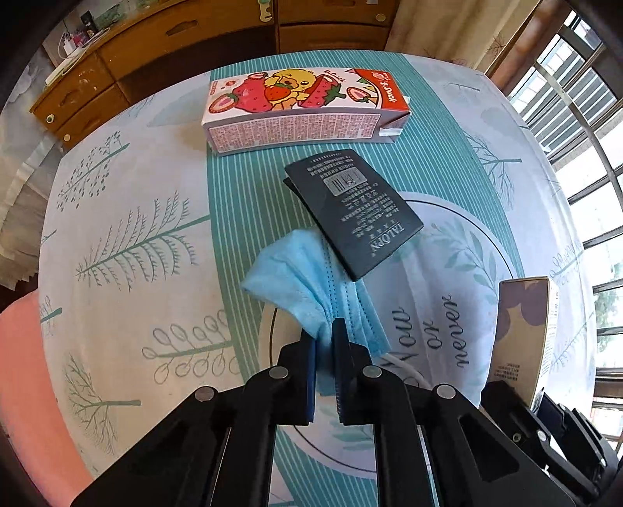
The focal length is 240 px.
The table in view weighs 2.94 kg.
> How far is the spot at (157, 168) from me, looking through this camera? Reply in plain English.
15.0 cm from the camera.
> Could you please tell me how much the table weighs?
The table weighs 2.94 kg.
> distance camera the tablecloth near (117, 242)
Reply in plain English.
Around 13.6 cm.
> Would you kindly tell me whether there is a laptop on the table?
No, there isn't.
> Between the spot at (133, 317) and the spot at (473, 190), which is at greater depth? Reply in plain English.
That would be the spot at (473, 190).
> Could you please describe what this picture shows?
A black gripper holds a light blue face mask over a table with a leaf-patterned cloth, where a fruit-decorated box, a black packet and a smaller box also sit near a barred window.
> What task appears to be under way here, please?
The gripper seems to be picking up or putting down a blue face mask.
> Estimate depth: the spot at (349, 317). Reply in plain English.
Around 11.5 cm.
